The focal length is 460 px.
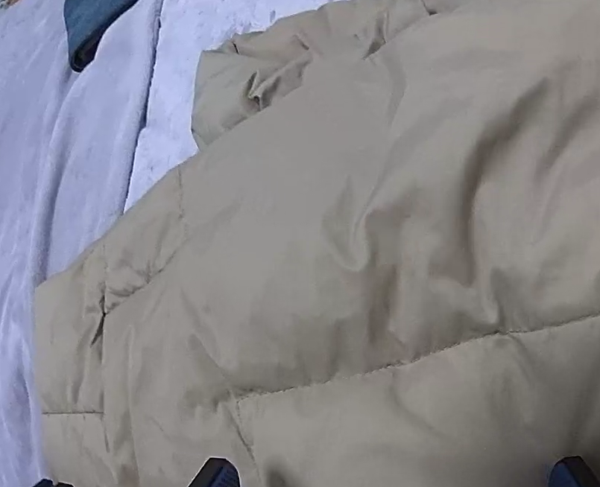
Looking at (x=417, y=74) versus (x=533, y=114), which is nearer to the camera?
(x=533, y=114)

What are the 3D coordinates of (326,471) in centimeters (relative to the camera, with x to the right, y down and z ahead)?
(0.6, 6.3, 11.6)

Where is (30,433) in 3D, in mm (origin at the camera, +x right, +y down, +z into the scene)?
(-286, 170, 384)

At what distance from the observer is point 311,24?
0.229m

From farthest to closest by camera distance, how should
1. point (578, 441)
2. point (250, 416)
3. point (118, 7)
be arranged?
point (118, 7), point (250, 416), point (578, 441)

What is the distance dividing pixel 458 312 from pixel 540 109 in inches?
2.21

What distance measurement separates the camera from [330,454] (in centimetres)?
11.7

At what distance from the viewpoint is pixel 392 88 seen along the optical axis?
0.130 m

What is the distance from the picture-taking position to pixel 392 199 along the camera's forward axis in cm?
11.6

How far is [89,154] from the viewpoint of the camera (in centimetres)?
41.9

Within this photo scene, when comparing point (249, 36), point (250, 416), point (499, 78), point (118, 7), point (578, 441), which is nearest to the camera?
point (578, 441)

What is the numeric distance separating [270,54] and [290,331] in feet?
0.564

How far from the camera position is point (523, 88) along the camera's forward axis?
103 millimetres

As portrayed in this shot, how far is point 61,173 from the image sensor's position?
44.4 centimetres

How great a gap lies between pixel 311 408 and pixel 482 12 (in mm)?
128

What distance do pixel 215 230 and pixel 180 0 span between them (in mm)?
388

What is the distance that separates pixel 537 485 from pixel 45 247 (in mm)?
452

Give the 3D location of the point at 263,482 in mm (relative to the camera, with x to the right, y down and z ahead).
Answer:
(-14, 73, 130)

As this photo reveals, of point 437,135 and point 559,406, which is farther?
point 437,135

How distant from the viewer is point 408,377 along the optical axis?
10.9 centimetres

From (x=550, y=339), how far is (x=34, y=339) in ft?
1.019

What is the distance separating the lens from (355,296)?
11.9cm
